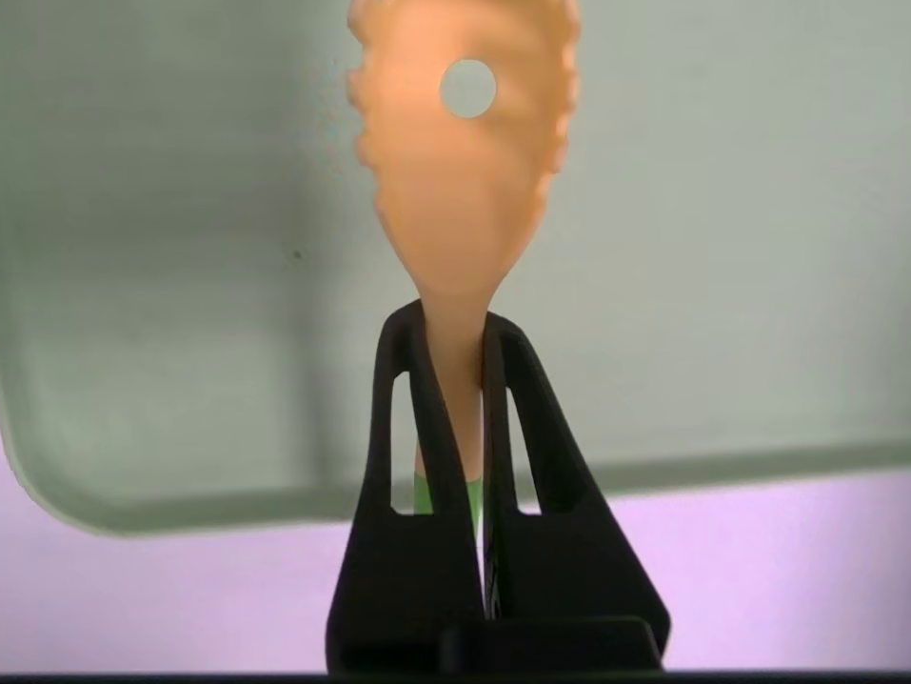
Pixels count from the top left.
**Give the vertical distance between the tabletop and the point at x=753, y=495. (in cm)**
0.0

